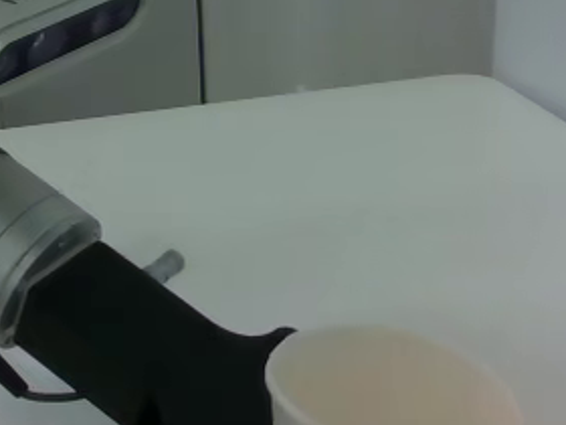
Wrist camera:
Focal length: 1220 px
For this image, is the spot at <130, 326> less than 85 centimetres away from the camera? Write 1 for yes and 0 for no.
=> 1
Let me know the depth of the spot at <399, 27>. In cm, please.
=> 143.6 centimetres
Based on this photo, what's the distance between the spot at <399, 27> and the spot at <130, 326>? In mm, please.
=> 1047 millimetres
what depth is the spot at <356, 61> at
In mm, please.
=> 1519 millimetres
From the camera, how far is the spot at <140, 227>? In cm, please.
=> 75.3 centimetres
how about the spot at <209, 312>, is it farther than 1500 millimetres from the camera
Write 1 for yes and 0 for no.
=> 0
